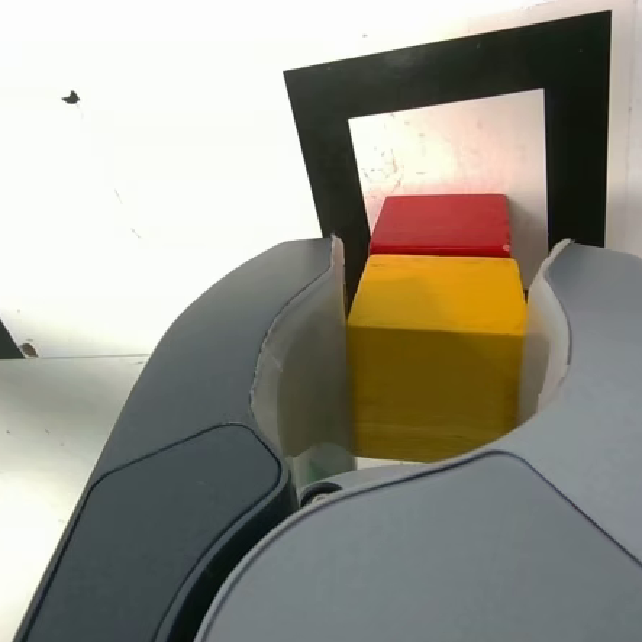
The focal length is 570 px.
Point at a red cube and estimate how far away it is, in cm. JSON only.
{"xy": [435, 223], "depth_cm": 17.2}
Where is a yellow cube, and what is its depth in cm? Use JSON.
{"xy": [438, 323], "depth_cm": 12.1}
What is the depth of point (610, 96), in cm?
16.6
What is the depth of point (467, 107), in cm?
17.6
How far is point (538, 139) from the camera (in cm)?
17.7
